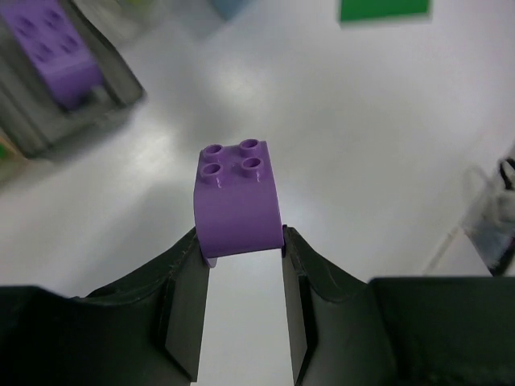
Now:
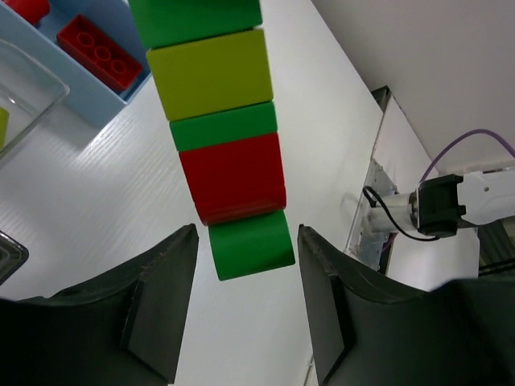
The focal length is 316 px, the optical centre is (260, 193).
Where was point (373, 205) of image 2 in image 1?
[508, 187]
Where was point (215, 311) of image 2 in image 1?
hidden
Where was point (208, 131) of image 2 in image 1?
moved
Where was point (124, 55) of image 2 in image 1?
out of view
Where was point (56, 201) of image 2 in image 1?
[178, 78]
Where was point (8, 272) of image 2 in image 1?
[129, 103]
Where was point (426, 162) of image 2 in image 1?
out of view
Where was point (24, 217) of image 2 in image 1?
[150, 84]
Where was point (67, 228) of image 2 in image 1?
[182, 106]
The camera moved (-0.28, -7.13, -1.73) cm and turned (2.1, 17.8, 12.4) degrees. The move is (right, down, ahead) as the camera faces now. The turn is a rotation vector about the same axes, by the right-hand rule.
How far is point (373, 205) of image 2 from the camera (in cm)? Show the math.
Match in image 1: (508, 187)
Lens distortion: small
Corrected for the turn = (508, 187) rotated by (-2.1, -17.8, -12.4) degrees = (373, 164)
Shift in y = 164 − 205 = -41 px
Pixels from centre = 164 − 193 = -29 px
Depth = (focal length × move down − pixels from centre × move ahead) ÷ shift = (316 × (-7.13) − (-29) × (-1.73)) ÷ (-41) = (-2253.08 − 50.17) ÷ (-41) = -2303.25 ÷ (-41) = 56.2 cm
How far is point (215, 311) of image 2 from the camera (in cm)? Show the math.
Match in image 1: hidden, so can't triangulate
Estimated depth ≈ 34.0 cm
